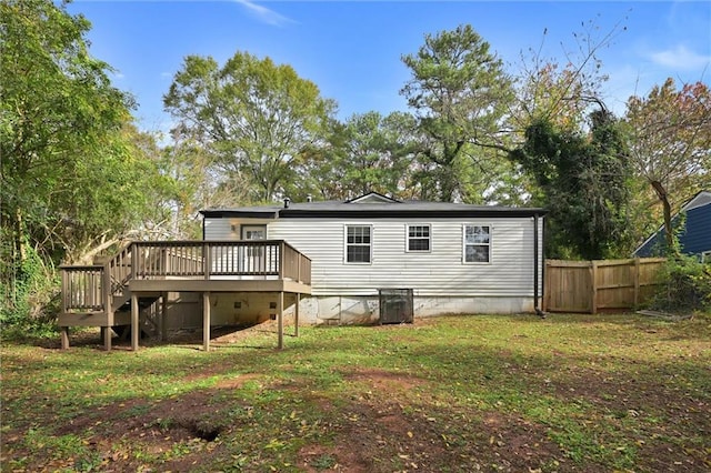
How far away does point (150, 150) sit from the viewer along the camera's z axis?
828 inches

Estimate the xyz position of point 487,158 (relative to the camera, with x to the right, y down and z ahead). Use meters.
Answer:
(8.06, -4.80, 25.34)

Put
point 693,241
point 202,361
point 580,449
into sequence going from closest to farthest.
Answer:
point 580,449 < point 202,361 < point 693,241

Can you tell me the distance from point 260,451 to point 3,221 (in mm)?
10893

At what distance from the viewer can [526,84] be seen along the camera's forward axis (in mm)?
20219

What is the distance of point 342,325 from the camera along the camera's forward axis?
1251cm

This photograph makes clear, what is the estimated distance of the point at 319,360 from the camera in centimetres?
730

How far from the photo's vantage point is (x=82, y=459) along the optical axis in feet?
12.1

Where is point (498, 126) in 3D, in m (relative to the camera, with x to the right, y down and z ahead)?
(7.85, -6.08, 22.77)

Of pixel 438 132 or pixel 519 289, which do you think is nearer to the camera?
pixel 519 289

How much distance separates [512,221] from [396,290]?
13.9 ft

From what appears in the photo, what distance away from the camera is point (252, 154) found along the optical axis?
2662 centimetres

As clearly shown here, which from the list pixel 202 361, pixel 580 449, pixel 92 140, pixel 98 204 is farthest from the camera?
pixel 98 204

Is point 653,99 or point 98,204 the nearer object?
point 98,204

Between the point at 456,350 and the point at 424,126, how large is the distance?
61.8 ft

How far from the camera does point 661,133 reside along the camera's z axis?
14844 millimetres

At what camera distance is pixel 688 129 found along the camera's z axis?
14.9 meters

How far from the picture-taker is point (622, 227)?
1538cm

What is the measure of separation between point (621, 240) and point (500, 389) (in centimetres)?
1295

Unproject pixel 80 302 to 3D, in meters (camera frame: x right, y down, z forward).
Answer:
(-5.81, 1.40, 8.74)

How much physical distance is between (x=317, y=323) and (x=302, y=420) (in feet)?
28.1

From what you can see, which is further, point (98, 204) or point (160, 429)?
point (98, 204)

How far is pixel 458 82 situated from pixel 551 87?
545 cm
